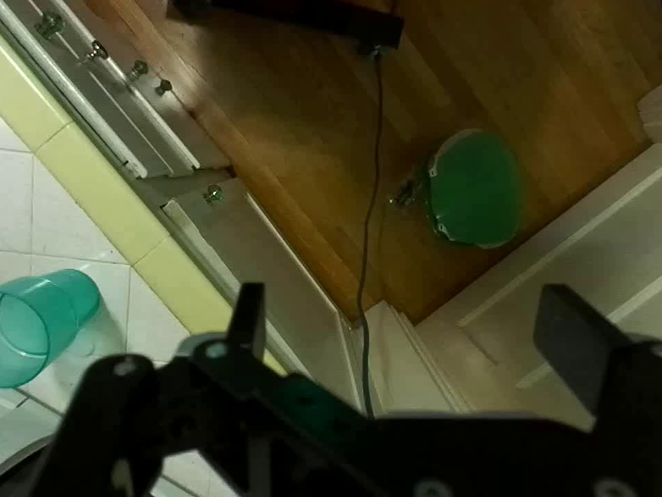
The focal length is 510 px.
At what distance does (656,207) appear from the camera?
127.5 centimetres

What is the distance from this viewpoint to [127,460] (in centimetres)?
8.5

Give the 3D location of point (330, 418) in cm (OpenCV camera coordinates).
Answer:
(0.0, 2.9, 8.7)

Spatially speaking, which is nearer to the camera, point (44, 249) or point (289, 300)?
point (44, 249)

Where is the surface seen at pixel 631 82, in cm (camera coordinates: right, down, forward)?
(83.3, -46.2, 145.8)

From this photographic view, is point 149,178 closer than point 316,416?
No

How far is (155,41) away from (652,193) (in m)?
1.354

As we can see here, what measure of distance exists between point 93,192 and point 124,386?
48.4 centimetres

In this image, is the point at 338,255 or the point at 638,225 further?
the point at 338,255

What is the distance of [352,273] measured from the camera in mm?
1492

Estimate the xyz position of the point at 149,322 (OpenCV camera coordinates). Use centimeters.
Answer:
(-20.5, 8.3, 55.8)

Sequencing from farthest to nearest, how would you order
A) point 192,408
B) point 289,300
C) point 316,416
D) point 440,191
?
point 440,191, point 289,300, point 192,408, point 316,416

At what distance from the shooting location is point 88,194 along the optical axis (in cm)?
52.6

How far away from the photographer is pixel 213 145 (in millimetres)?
1296

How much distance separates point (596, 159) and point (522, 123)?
0.247 metres

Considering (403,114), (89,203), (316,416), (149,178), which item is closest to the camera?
(316,416)

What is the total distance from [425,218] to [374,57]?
0.466 meters

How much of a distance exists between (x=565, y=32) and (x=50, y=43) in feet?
4.286

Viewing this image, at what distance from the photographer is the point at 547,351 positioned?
15.9cm

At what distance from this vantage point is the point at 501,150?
125.7cm

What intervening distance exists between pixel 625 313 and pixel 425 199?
552mm

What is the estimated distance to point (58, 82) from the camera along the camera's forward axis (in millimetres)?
601

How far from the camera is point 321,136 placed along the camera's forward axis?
1.412m
